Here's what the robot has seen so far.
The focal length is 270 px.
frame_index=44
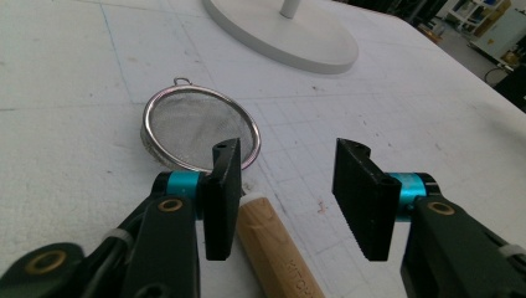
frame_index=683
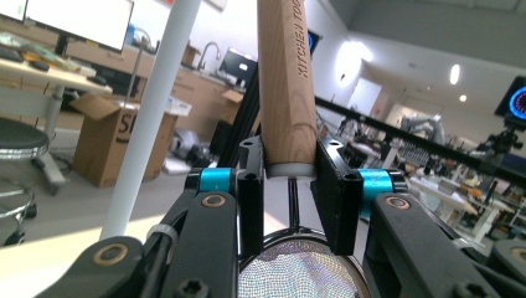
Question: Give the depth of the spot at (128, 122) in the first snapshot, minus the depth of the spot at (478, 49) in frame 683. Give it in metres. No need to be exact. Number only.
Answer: -4.33

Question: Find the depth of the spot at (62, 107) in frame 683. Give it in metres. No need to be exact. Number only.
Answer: 2.06

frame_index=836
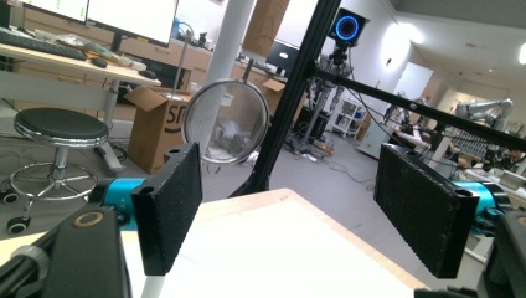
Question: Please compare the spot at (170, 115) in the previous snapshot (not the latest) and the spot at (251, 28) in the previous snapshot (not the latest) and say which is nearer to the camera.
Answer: spot at (170, 115) in the previous snapshot (not the latest)

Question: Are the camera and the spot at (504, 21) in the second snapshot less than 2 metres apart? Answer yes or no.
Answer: No.

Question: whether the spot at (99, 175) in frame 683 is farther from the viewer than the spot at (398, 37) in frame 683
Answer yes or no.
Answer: No.

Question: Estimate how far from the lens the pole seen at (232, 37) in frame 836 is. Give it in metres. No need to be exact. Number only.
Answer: 0.21

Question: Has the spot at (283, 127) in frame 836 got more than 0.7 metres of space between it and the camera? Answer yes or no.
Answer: Yes.

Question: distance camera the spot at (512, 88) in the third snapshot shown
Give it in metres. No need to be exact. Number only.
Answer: 4.57

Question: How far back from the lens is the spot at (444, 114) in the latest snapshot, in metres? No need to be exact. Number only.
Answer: 0.97

